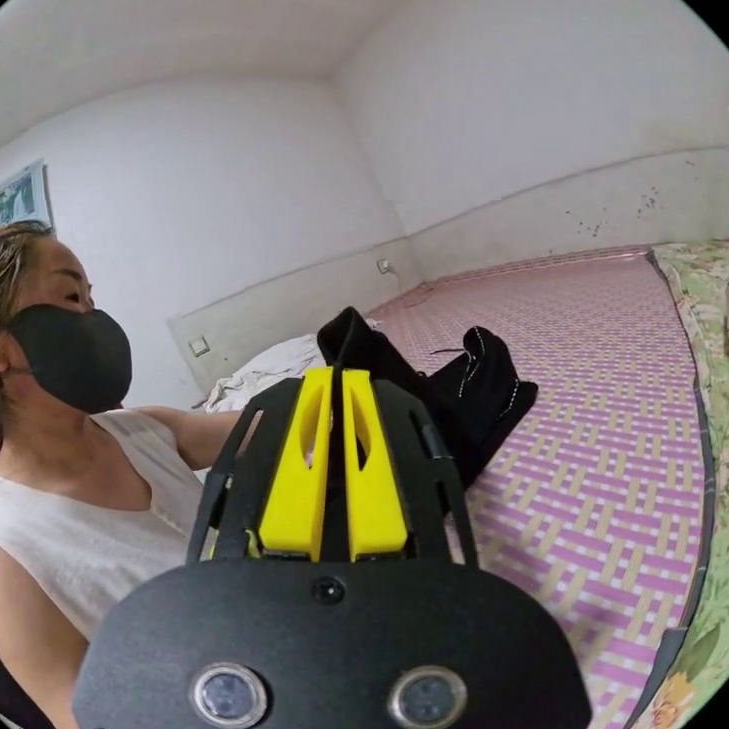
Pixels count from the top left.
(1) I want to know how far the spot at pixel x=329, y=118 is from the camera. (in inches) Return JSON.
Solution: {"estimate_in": 68.6}
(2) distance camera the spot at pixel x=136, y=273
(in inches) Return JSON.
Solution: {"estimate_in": 46.0}
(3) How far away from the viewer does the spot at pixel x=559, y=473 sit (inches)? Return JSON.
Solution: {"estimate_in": 12.6}
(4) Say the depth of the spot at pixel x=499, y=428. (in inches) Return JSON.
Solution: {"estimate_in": 18.0}
